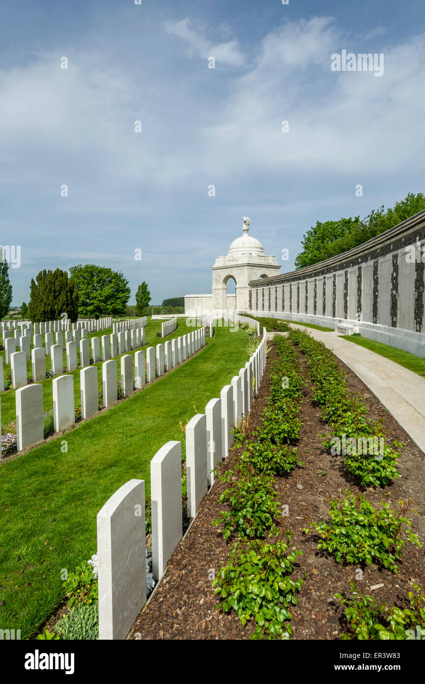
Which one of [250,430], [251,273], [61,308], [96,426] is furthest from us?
[251,273]

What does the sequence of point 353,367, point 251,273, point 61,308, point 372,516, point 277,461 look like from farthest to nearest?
point 251,273, point 61,308, point 353,367, point 277,461, point 372,516

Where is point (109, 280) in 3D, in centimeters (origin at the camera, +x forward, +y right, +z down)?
(6291, -1810, -1073)

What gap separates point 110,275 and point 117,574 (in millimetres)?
63980

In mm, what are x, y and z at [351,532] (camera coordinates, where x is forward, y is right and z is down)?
(3082, 1195, 1637)

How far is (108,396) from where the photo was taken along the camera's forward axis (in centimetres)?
880

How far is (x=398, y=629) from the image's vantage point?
215 centimetres

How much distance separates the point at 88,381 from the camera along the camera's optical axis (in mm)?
7918

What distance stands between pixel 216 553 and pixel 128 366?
23.1 feet

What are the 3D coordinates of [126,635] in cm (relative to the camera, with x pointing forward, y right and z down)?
(260, -62, 212)

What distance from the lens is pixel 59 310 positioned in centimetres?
2789

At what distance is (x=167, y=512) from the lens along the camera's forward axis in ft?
10.6

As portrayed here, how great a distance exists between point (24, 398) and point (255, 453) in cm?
412

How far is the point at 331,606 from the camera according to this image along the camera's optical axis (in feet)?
9.00

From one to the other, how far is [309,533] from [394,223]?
39647 millimetres

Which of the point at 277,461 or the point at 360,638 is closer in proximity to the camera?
the point at 360,638

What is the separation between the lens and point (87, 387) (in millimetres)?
7895

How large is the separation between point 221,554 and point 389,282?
16580mm

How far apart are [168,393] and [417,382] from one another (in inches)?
257

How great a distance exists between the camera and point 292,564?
10.6ft

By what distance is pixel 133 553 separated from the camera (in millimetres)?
2668

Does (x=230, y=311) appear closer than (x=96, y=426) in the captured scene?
No

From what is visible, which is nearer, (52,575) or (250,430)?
(52,575)
